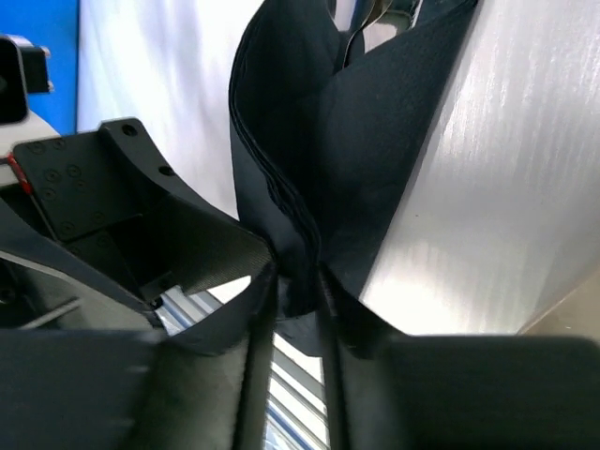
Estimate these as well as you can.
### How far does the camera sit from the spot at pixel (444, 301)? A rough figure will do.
Depth: 151 mm.

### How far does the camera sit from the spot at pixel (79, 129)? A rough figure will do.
Depth: 493 mm.

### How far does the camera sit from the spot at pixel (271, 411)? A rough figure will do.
Depth: 91 mm.

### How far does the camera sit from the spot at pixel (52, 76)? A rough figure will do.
Depth: 403 mm.

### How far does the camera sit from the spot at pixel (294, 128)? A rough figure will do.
Depth: 158 mm.

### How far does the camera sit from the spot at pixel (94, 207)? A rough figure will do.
Depth: 183 mm.

